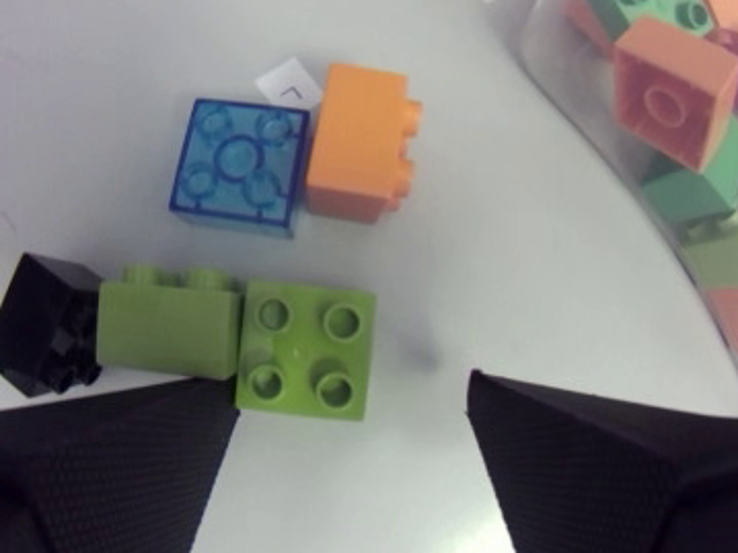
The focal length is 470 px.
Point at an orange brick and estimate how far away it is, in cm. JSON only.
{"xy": [358, 179], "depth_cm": 10.1}
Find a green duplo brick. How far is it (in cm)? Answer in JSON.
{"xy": [732, 245], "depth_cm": 10.4}
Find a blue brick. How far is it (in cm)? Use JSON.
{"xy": [243, 149], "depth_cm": 11.3}
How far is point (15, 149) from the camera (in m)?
0.126
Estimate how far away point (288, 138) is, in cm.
11.5
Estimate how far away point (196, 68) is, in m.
0.133
